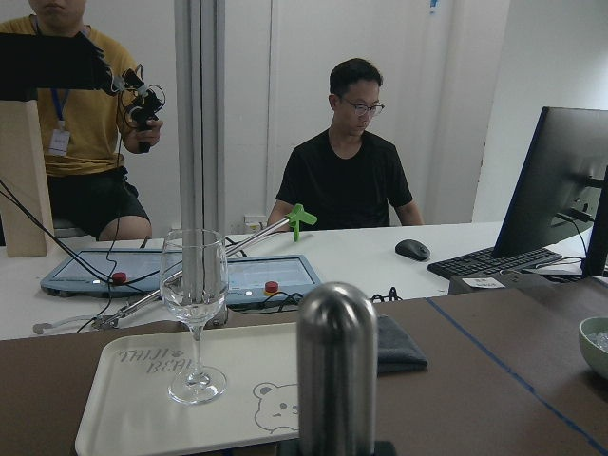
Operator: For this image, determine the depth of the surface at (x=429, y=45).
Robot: It's 242.9 centimeters away.
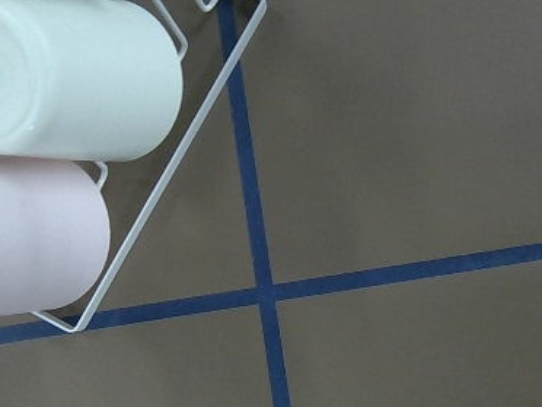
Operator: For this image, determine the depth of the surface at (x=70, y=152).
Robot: It's 28.5 centimeters away.
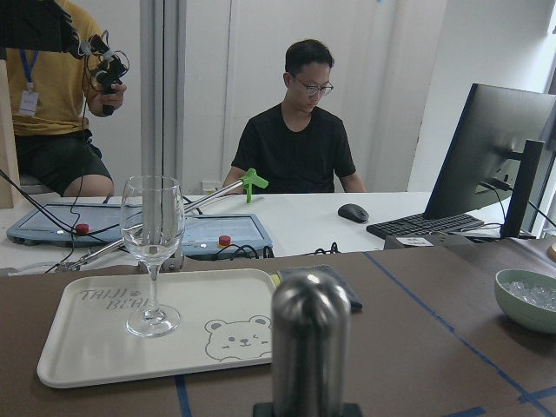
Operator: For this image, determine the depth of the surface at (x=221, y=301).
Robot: It's 60.9 centimeters away.
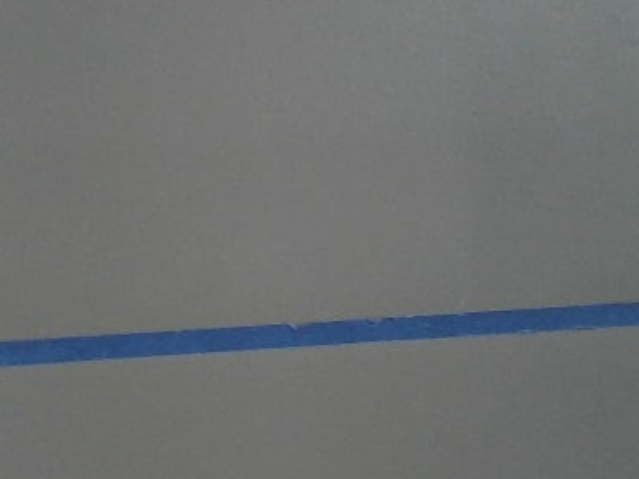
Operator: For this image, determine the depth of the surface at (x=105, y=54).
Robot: It's 32.0 centimeters away.
